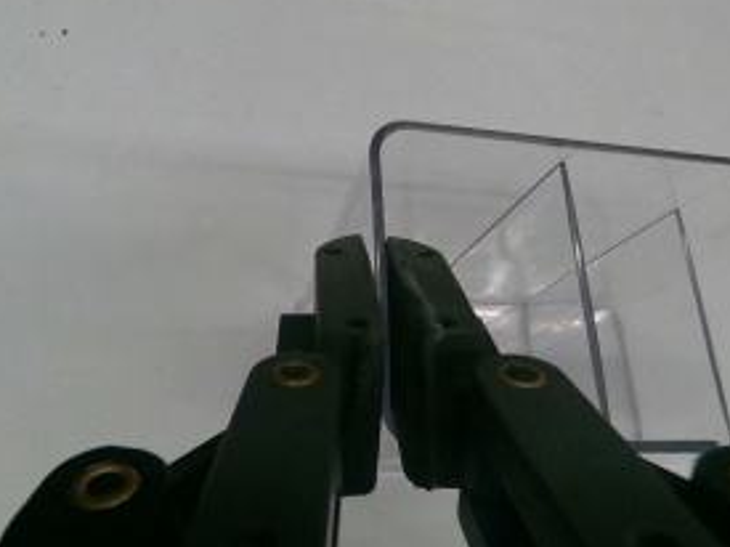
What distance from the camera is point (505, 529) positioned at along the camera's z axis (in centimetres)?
7.1

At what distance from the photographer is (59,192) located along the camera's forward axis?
0.631 ft

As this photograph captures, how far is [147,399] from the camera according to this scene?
178mm

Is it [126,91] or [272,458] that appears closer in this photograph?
[272,458]

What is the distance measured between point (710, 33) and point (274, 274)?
252mm

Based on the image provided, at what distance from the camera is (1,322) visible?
174 millimetres

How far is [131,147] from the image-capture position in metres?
0.204

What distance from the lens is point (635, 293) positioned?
23.2cm

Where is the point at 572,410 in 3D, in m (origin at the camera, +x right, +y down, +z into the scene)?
(0.025, 0.016, 0.070)

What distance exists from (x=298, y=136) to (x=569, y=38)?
141 mm

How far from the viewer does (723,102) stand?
0.280 metres

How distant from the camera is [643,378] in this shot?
0.228m

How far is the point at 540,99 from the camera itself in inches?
10.07

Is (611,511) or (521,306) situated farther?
(521,306)

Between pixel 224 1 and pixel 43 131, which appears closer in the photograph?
pixel 43 131

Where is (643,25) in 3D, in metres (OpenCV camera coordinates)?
(0.134, -0.120, 0.285)

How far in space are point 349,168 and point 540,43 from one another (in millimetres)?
116

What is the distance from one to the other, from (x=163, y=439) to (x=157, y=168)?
0.312ft

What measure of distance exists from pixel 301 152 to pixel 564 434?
0.173 meters

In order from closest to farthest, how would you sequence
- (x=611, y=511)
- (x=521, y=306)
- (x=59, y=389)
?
1. (x=611, y=511)
2. (x=59, y=389)
3. (x=521, y=306)

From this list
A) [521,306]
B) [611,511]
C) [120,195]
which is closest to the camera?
[611,511]

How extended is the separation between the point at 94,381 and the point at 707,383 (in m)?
0.228

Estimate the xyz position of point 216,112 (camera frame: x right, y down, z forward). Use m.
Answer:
(-0.057, -0.061, 0.217)
